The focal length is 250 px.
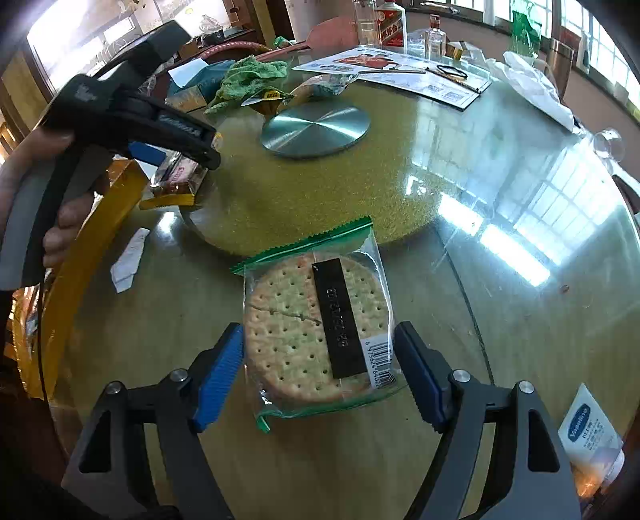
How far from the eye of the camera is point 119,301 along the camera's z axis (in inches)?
7.81

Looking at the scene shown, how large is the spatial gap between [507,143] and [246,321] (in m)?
0.31

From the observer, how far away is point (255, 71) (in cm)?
30.3

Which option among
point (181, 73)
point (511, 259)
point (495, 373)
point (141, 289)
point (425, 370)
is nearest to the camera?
point (425, 370)

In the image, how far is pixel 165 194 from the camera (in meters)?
0.20

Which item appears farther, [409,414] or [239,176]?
[239,176]

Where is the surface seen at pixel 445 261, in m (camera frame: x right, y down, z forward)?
(0.090, -0.002, 0.158)

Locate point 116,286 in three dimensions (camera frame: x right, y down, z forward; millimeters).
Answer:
(-177, 20, 162)

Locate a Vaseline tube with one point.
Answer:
(591, 436)

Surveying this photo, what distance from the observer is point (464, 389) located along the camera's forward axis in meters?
0.06

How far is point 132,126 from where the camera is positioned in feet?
0.34

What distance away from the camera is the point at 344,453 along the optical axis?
11.5cm

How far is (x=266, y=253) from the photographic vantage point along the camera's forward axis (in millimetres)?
130

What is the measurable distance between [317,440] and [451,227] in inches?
6.92

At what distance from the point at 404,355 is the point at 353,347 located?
0.88 inches

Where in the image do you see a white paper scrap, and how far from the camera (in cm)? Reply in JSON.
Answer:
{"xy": [128, 260], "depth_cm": 17.1}

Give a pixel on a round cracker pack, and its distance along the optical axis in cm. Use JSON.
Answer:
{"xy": [315, 332], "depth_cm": 10.7}

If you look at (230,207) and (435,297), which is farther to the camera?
(230,207)

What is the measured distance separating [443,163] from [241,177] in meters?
0.19

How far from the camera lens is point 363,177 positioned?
19.0 cm
